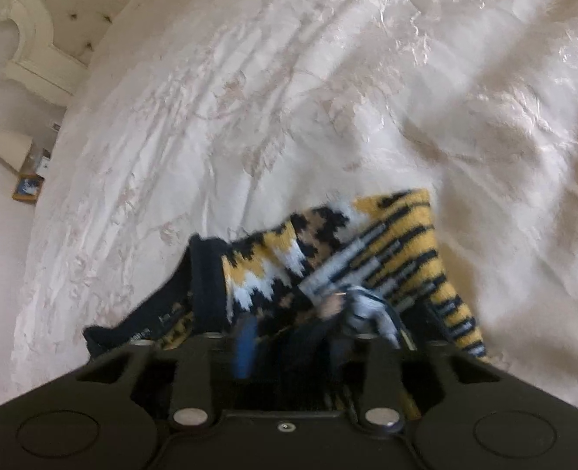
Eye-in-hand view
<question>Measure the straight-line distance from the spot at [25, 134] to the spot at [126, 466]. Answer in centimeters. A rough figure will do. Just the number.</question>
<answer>195</answer>
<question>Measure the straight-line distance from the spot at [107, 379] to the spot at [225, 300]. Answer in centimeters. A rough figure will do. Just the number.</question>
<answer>13</answer>
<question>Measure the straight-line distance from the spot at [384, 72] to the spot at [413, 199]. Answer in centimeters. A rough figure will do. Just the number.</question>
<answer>10</answer>
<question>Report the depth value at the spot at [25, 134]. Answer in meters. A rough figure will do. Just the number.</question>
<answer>1.26</answer>
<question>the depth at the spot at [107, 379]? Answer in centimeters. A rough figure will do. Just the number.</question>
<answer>7</answer>
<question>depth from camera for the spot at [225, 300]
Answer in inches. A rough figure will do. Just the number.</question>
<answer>8</answer>
